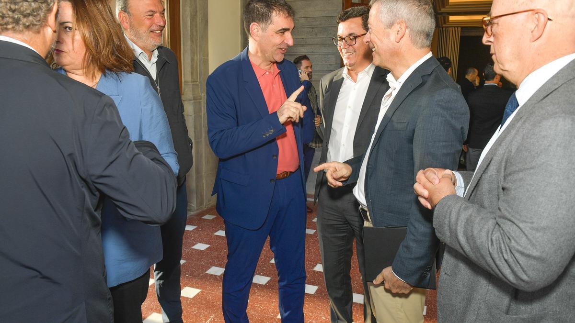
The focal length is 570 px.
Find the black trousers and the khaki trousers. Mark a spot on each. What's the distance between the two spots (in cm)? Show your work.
Black trousers: pixel (130, 299), depth ≈ 184.9 cm
Khaki trousers: pixel (396, 302), depth ≈ 208.4 cm
Difference in the image plane ≈ 90.9 cm
Depth difference = 208.4 − 184.9 = 23.5 cm
Total distance = √(difference in the image plane² + depth difference²) = √(90.9² + 23.5²) = 93.9 cm
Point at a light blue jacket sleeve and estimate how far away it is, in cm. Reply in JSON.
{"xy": [156, 123], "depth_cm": 183.5}
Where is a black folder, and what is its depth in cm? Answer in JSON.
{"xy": [385, 250], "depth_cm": 197.0}
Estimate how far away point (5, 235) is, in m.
1.356
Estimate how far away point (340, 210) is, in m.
2.586
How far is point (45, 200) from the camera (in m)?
1.374
